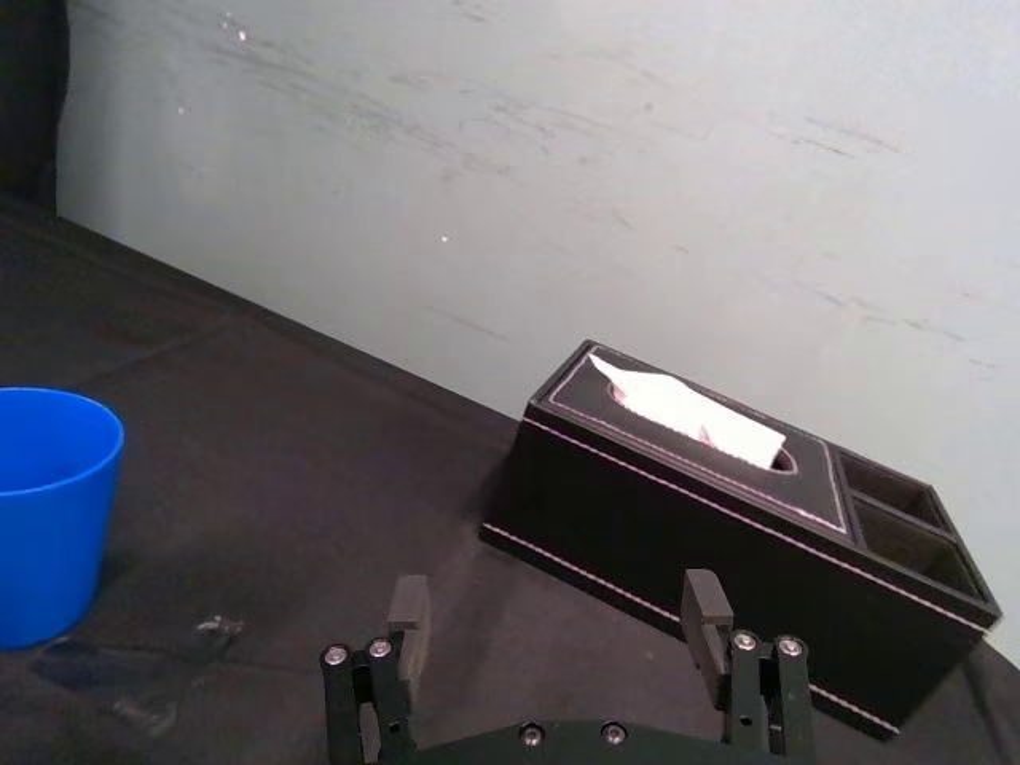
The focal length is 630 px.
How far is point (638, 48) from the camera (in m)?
0.62
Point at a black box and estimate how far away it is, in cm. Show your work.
Location: (834, 550)
Opposite edges: (524, 421), (972, 646)
Span in the image = sqrt((972 - 524)^2 + (646 - 421)^2) = 501 px
True span ≈ 23.7 cm
Distance from the camera = focal length * true span / span in the image = 630 * 23.7 / 501 = 29.8 cm
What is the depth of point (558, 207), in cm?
69.8
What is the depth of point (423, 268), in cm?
77.9
